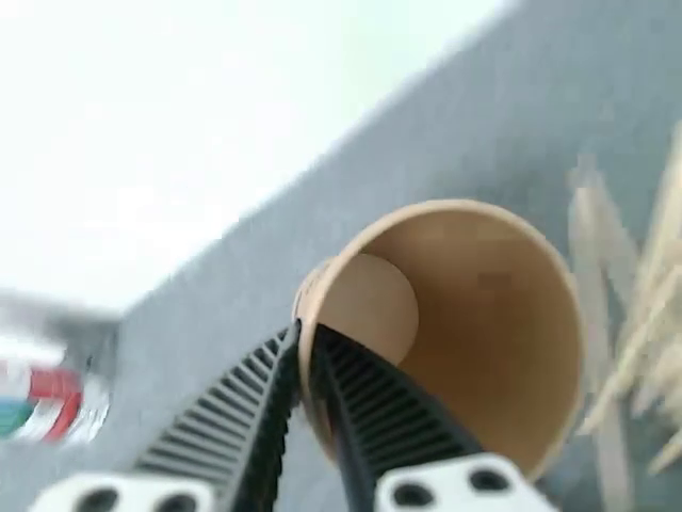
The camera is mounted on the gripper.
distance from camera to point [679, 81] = 300 millimeters.
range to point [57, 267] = 435 millimeters.
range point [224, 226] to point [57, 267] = 150 millimeters.
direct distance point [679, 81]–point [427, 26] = 171 millimeters.
